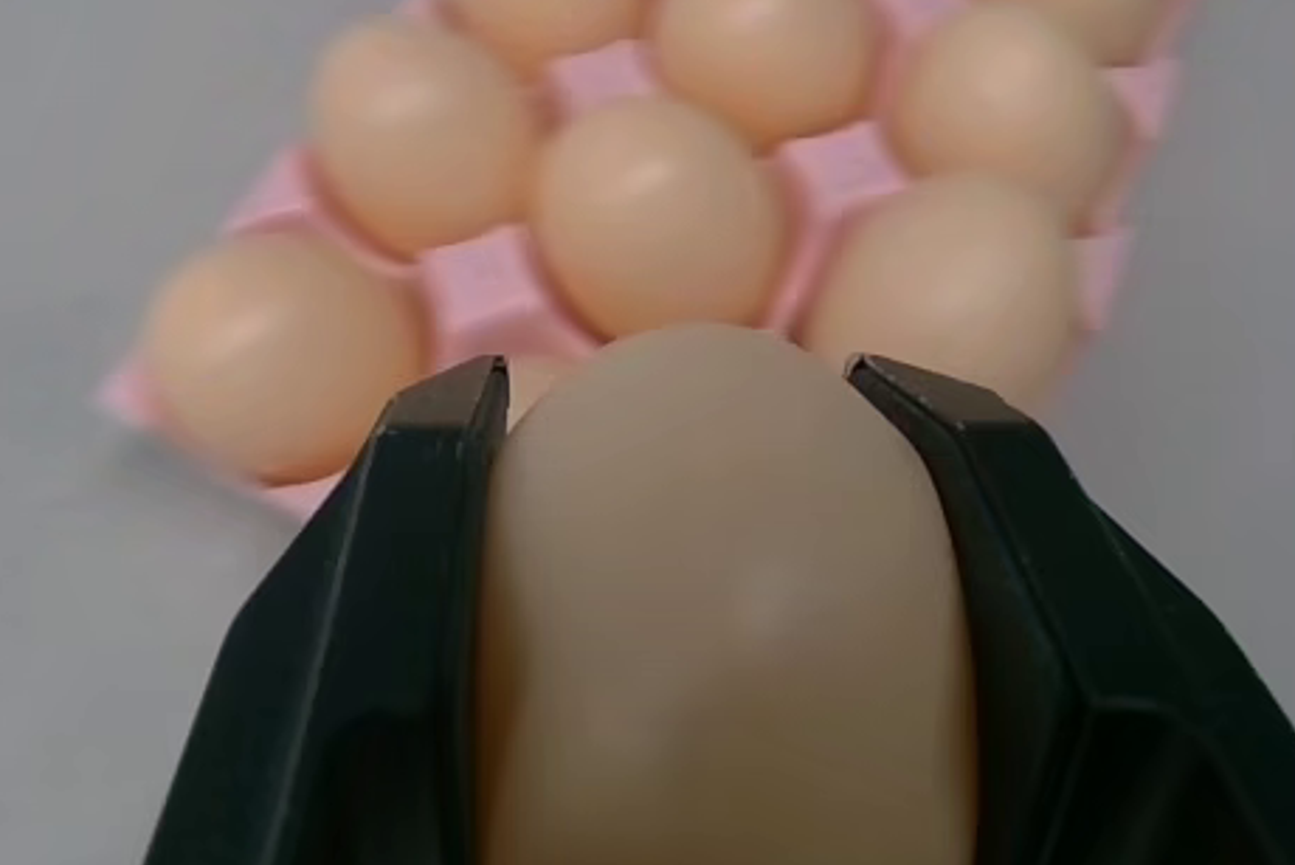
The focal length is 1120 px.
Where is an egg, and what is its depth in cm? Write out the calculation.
Position in the image: (280, 345)
Edge pixels: (194, 449), (350, 257)
Apparent size = √((350 − 194)² + (449 − 257)²) = 247 px
Physical size ≈ 3.7 cm
Distance = focal length × physical size ÷ apparent size = 1120 × 3.7 ÷ 247 = 16.8 cm
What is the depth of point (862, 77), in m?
0.19
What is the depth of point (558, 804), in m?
0.07
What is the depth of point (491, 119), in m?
0.18
